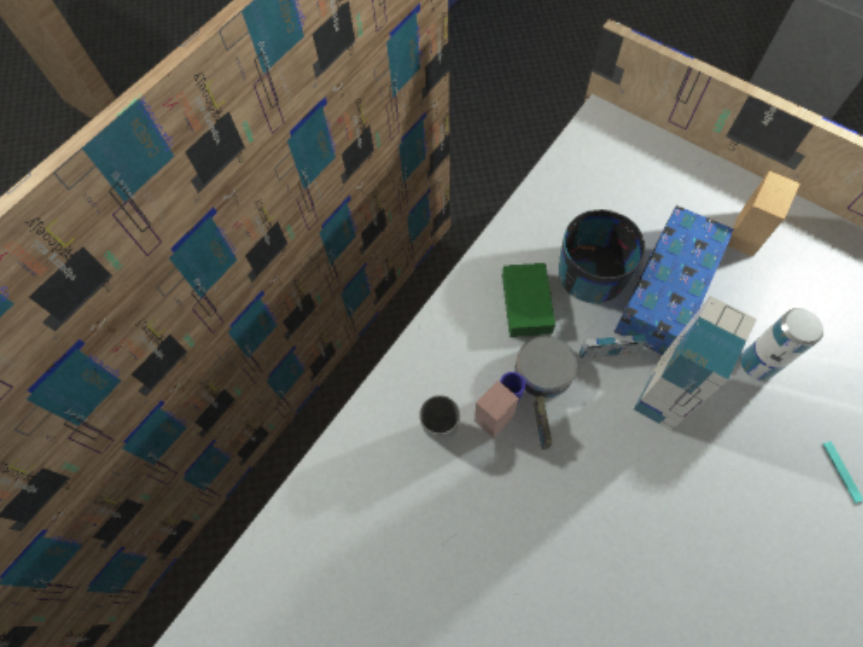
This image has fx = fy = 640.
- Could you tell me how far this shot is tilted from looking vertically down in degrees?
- ~25°
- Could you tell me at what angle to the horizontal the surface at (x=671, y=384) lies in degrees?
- ~90°
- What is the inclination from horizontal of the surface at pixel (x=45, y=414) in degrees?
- ~90°
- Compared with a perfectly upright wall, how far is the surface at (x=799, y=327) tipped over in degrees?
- ~89°
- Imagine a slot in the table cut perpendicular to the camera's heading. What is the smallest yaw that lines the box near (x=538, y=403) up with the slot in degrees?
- ~84°
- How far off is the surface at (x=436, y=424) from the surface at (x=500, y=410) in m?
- ~0.12 metres
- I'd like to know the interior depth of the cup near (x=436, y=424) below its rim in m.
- ~0.07 metres
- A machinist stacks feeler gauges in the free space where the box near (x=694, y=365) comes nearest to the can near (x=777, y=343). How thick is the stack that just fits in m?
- ~0.07 metres
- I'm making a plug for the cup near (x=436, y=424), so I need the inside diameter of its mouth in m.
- ~0.05 metres
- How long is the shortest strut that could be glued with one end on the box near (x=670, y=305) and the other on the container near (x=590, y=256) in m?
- ~0.01 metres
